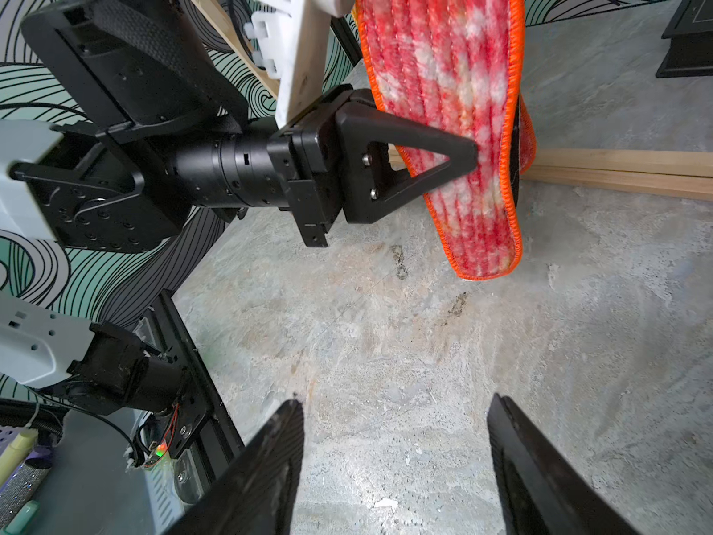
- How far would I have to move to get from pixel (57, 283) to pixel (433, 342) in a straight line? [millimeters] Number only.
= 740
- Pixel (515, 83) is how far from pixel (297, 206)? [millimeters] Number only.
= 131
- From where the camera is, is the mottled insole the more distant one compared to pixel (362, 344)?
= No
